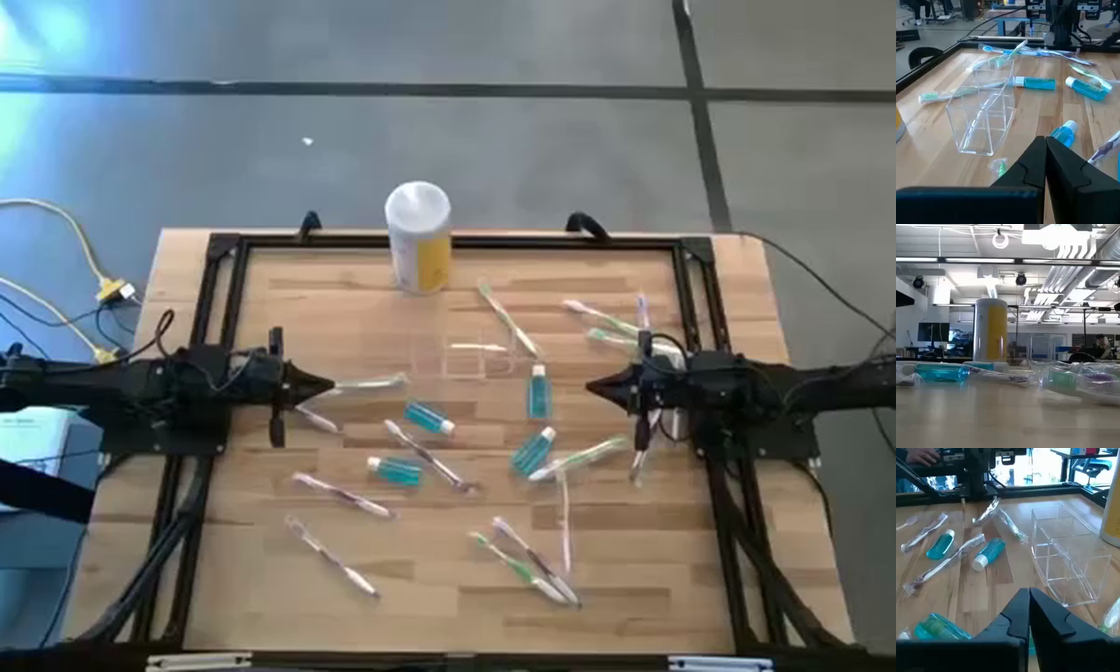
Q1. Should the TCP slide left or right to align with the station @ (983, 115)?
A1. Left.

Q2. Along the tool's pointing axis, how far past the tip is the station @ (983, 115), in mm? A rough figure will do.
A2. 261 millimetres.

